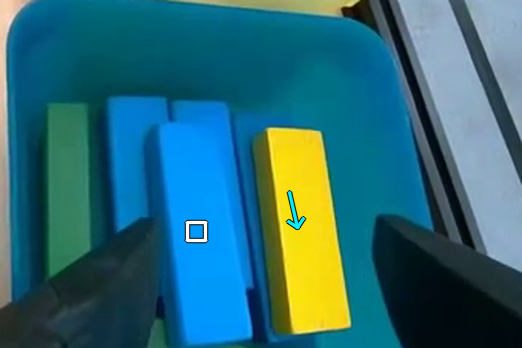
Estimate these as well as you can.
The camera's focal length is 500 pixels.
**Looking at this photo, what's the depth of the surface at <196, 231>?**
17.2 centimeters.

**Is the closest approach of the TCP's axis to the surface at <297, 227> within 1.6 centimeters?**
No.

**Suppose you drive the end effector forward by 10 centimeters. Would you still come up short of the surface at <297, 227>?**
No.

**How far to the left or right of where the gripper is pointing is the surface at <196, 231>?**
1.7 centimeters to the left.

